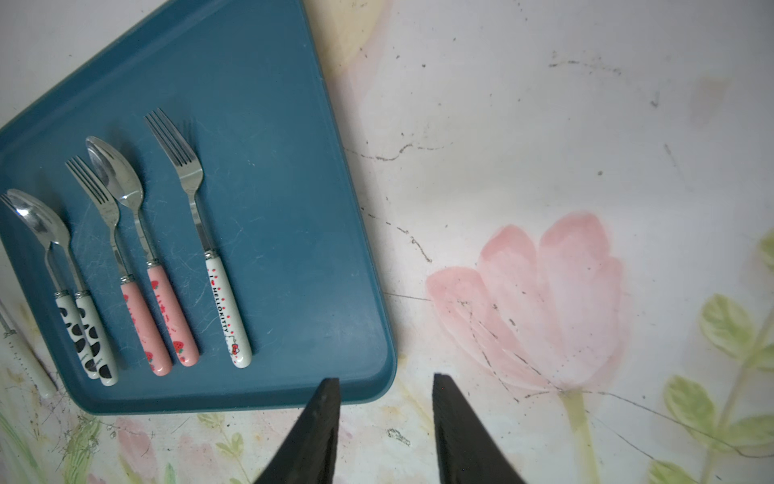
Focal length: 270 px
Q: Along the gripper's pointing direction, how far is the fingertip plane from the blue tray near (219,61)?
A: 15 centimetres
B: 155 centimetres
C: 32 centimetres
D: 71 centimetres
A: A
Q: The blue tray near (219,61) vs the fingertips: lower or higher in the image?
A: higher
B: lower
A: A
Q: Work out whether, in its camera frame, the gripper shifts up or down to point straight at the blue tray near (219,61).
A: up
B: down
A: A
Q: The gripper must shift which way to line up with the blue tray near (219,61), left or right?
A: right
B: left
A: B
